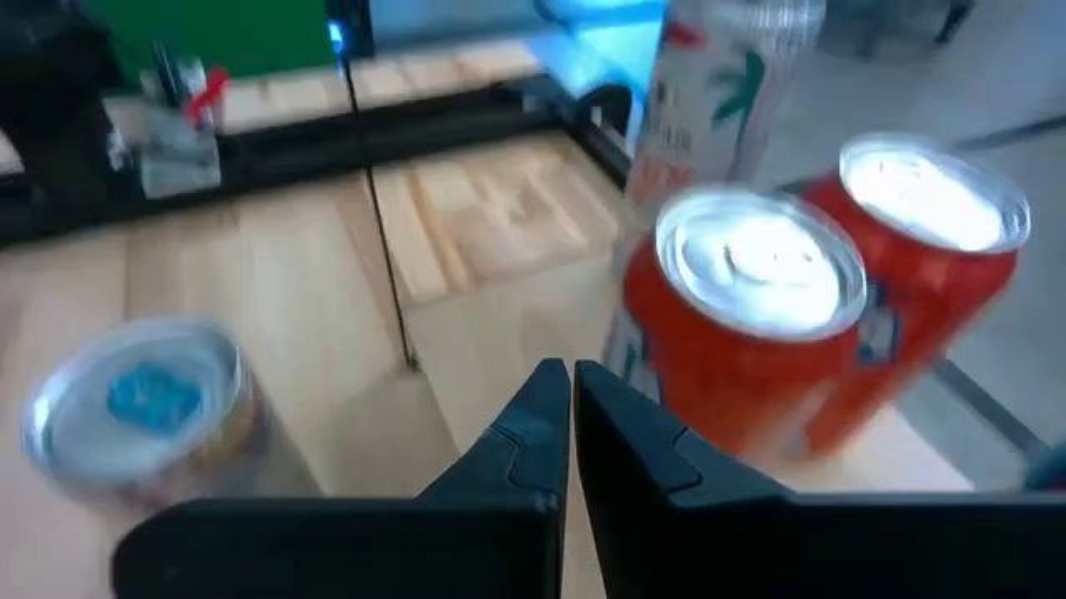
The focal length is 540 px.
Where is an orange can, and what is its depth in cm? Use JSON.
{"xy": [735, 330], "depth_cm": 12.6}
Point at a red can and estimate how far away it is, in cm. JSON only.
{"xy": [930, 213], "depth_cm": 15.9}
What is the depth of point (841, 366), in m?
0.135
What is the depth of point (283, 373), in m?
0.307
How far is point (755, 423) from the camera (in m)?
0.143
